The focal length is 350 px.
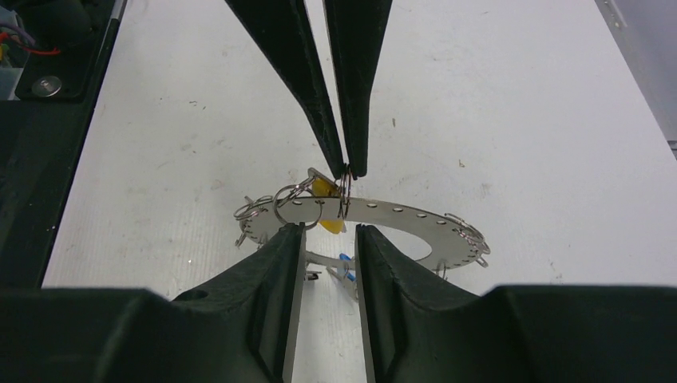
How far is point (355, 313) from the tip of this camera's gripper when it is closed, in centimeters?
19.8

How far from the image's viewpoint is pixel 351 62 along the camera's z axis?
9.9 cm

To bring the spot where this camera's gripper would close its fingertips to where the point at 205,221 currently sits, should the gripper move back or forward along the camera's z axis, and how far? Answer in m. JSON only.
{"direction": "forward", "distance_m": 0.198}

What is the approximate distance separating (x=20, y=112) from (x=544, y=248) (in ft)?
1.928

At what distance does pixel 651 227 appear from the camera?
1.266ft

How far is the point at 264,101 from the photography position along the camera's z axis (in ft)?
1.357

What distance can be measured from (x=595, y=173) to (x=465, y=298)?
0.442 meters

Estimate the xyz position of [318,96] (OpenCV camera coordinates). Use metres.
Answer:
(-0.005, -0.029, 0.106)

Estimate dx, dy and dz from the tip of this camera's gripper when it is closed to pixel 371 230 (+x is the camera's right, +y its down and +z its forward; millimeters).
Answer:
(17, -3, -16)

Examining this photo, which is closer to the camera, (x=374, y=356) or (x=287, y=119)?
(x=374, y=356)

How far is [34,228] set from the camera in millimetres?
328

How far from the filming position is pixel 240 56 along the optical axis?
440mm

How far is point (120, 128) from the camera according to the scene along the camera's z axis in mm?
382

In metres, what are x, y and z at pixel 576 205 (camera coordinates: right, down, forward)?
(0.272, 0.016, 0.389)

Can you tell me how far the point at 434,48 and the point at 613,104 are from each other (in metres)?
0.250

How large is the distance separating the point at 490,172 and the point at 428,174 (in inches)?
2.93

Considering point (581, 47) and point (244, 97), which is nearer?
point (244, 97)

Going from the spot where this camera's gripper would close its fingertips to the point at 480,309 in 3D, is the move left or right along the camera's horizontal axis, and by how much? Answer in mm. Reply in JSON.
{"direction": "right", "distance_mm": 18}

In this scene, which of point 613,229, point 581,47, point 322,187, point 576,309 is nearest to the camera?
point 576,309

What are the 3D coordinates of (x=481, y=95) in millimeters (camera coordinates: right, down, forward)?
(187, -124, 446)

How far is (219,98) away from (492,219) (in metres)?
0.339

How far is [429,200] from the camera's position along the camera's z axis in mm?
377

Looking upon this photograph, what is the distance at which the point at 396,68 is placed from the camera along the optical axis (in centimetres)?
45.2

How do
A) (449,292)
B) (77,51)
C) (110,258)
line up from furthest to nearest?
(77,51) > (110,258) > (449,292)

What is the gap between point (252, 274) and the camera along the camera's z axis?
0.293 ft

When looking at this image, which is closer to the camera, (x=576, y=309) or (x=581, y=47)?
(x=576, y=309)

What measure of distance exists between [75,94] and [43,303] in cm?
45.8
